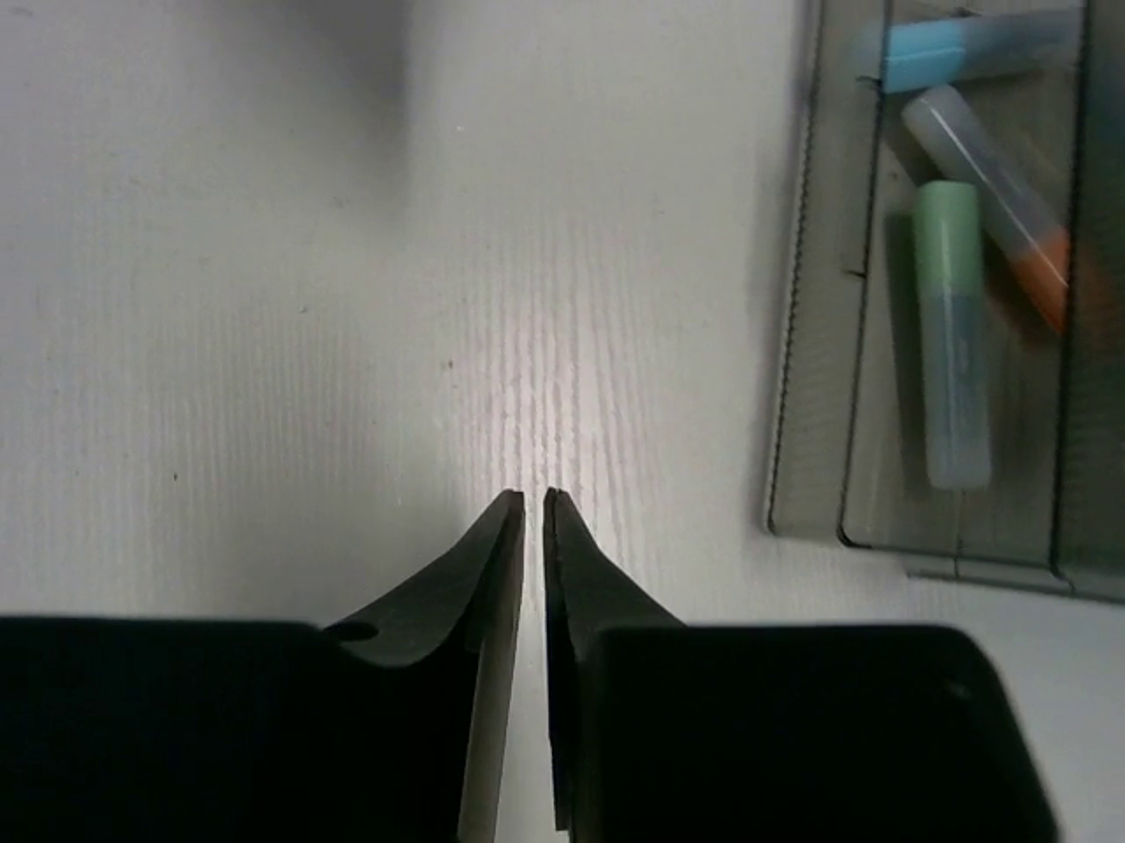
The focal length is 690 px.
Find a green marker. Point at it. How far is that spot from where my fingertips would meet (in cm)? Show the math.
Where the fingertips would meet: at (533, 508), depth ≈ 14.9 cm
Green marker: at (955, 332), depth ≈ 25.6 cm
Forward = object depth − fingertip depth = 25.6 − 14.9 = 10.7 cm
Right of the fingertips ≈ 15.4 cm
Down from the fingertips ≈ -5.4 cm
Straight-line distance = √(forward² + right² + down²) = √(10.7² + 15.4² + (-5.4)²) = 19.5 cm
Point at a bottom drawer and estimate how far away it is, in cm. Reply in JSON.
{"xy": [807, 352], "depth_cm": 24.9}
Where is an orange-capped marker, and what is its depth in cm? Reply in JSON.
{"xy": [995, 201], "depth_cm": 26.3}
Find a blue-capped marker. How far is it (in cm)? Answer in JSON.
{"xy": [958, 50], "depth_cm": 27.0}
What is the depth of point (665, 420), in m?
0.258
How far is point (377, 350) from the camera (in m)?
0.242
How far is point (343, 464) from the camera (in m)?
0.236
